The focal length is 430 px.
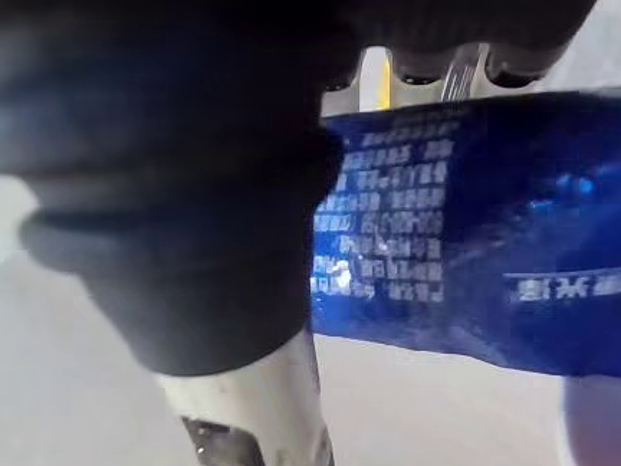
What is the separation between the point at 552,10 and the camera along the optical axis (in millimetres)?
68

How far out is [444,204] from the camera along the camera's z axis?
87 millimetres

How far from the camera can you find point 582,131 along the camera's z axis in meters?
0.075

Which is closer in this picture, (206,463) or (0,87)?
(0,87)

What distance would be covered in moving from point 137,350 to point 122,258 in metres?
0.017

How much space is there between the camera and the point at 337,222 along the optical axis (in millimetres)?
101

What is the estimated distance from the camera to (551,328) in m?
0.077

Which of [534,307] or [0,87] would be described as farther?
[534,307]

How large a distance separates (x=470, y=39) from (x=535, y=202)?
0.029 meters

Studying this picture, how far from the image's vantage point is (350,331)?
0.106 meters

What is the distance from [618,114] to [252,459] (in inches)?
3.31

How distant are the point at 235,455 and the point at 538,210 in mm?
66

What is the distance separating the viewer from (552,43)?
7.9 centimetres

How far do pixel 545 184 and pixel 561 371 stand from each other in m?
0.036

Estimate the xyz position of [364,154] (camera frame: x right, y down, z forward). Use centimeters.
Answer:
(1.2, -1.7, 10.1)

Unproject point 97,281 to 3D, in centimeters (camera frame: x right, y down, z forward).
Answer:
(-2.6, 0.6, 5.3)

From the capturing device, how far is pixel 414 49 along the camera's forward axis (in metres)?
0.072

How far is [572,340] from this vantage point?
0.076 m

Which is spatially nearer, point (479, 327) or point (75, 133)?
point (75, 133)

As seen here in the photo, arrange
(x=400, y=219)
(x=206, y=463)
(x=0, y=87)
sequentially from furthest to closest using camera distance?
(x=400, y=219)
(x=206, y=463)
(x=0, y=87)

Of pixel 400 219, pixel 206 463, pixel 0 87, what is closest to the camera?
pixel 0 87

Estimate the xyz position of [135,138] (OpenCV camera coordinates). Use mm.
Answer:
(-18, -9, 47)
